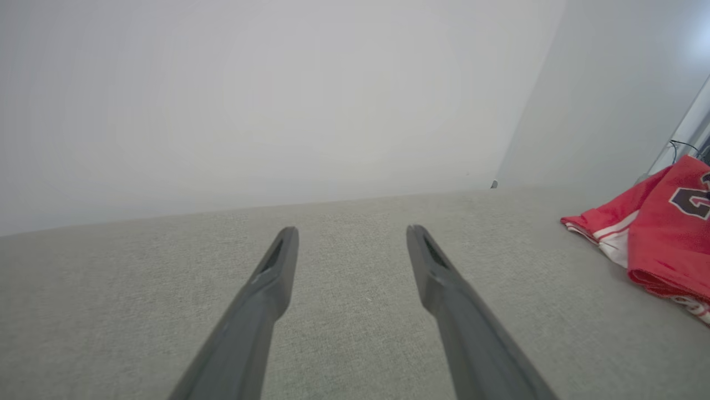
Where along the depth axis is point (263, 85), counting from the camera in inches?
17.1
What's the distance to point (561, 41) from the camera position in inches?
23.0
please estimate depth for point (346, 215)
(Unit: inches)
13.7
